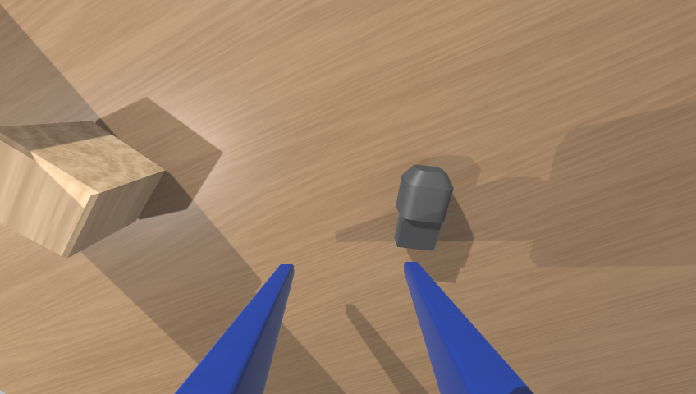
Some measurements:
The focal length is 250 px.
(1) Which is closer: the block located at 70,184, pixel 105,270?
Solution: block located at 70,184
(2) Out of pixel 168,281 and the plug located at 422,206, which is closer in?
Solution: plug located at 422,206
(3) I'd like the distance from the camera to pixel 50,41. Give it in centimetres. Just the number.
Solution: 10.5
(4) Pick the nearer of pixel 604,368 and pixel 495,6.
Solution: pixel 495,6
(5) What's the length of the vector from the plug located at 422,206 to the block located at 70,184? Give it in centimetres. Just the number.
Solution: 13.3
